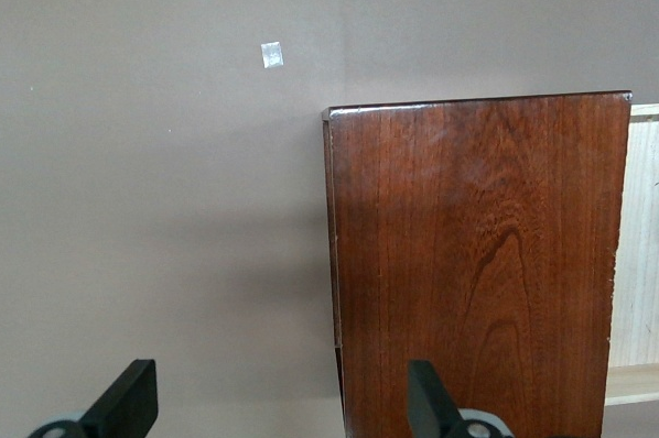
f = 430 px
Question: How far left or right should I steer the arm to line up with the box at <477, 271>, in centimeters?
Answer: Approximately 16.2 centimeters right.

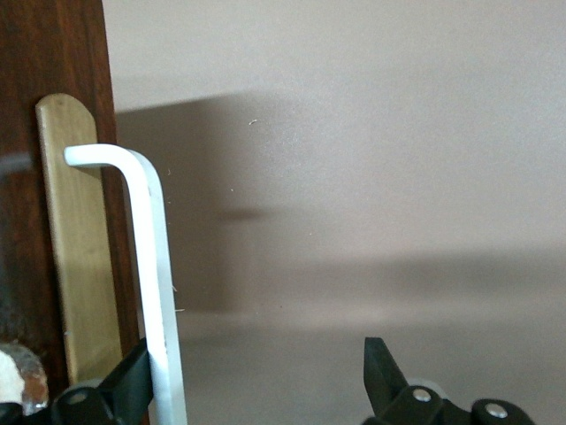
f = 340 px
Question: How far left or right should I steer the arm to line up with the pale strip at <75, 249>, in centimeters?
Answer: Approximately 7.3 centimeters left.

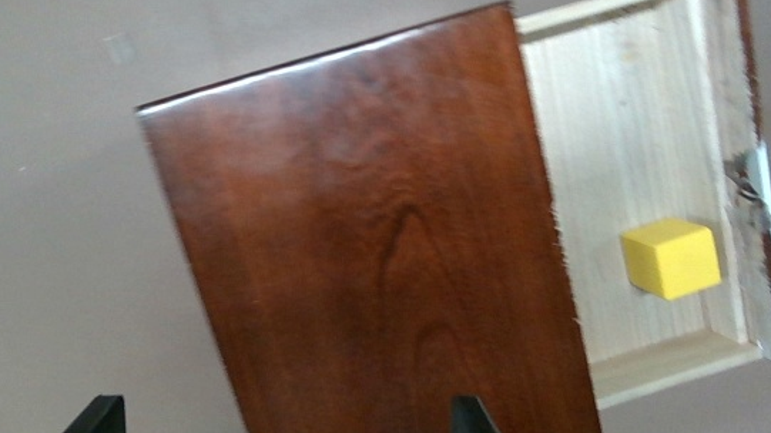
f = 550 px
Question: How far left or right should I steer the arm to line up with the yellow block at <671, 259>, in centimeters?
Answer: Approximately 29.2 centimeters right.

